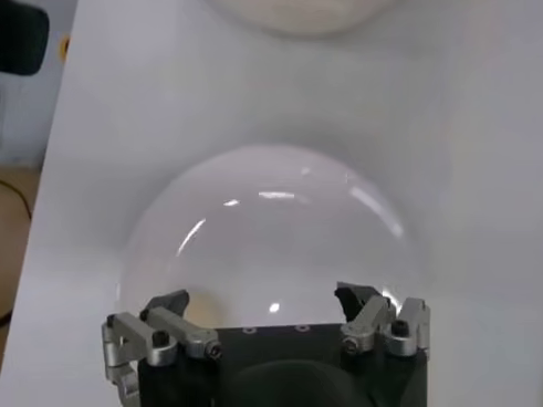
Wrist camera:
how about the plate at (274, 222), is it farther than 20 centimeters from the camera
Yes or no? yes
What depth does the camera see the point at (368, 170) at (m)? 0.427 meters
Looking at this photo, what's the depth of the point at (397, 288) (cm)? 41.9 centimeters
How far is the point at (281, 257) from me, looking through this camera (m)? 0.398 meters
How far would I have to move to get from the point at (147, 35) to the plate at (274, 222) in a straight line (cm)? 24.5 centimeters
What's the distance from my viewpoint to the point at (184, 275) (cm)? 37.6 centimeters
